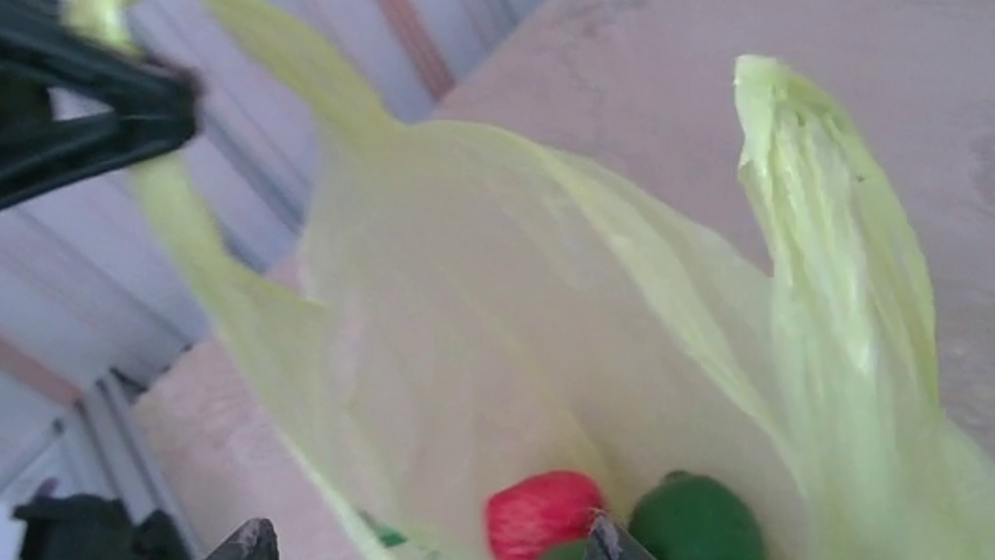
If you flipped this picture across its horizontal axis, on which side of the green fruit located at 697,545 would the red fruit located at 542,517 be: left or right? Left.
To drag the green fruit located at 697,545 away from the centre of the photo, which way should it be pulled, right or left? Right.
